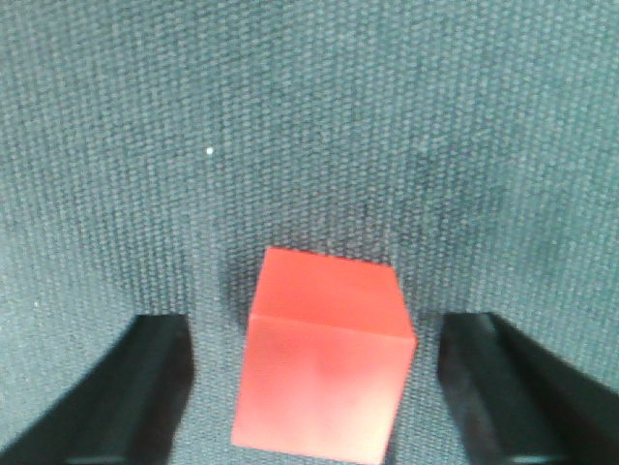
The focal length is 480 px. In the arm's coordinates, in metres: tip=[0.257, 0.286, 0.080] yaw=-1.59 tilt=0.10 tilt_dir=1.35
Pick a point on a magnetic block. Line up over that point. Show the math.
Magnetic block: pixel (324, 363)
Going straight down, the gripper lands at: (309, 336)
Offset right in the image ≈ 0.005 m
Offset up in the image ≈ 0.007 m, ignoring height (the point only appears below the landing spot because of the viewpoint)
Image right, in the arm's axes = (cos(yaw), sin(yaw)) = (cos(-1.59), sin(-1.59)) = (-0.019, -1.000)
Image up, in the arm's axes = (-sin(yaw), cos(yaw)) = (1.000, -0.019)
Move = offset right * image right + offset up * image up = 0.005 * (-0.019, -1.000) + 0.007 * (1.000, -0.019) = (0.007, -0.005) m
Goal = tip + move = (0.257, 0.286) + (0.007, -0.005) = (0.264, 0.281) m
Distance to move = sqrt(0.007^2 + (-0.005)^2) = 0.009 m
Lined up before the move (within 0.02 m)? 0.009 < 0.02, so yes
